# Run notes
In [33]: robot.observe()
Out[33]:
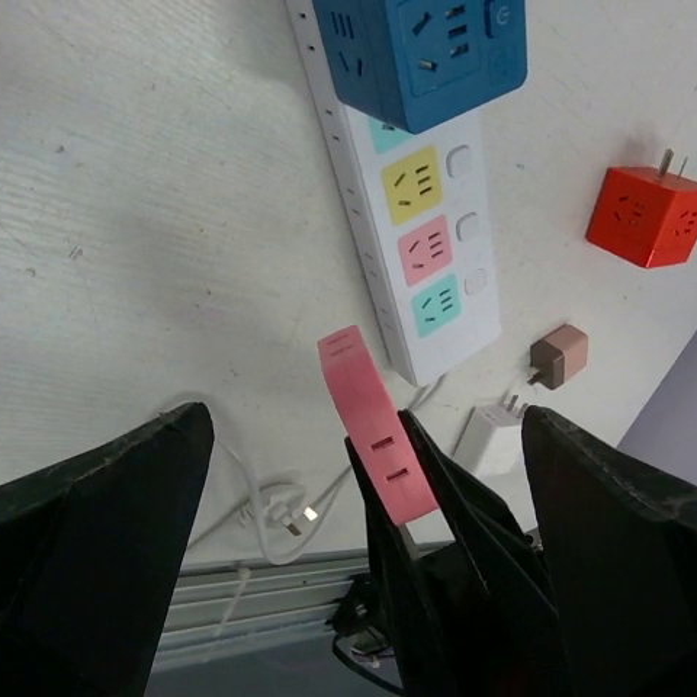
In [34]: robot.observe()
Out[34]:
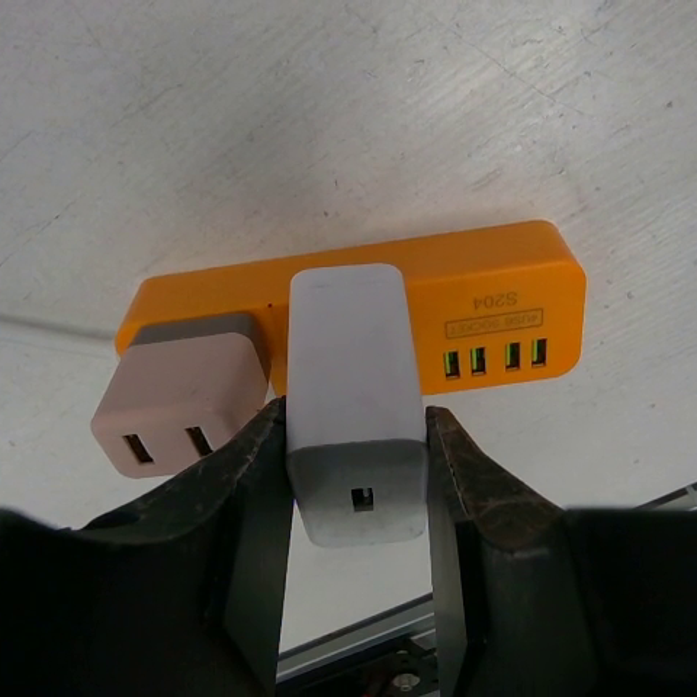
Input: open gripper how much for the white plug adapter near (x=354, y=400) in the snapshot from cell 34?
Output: 30 millimeters
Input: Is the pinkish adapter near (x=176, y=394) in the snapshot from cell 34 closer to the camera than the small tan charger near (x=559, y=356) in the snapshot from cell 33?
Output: yep
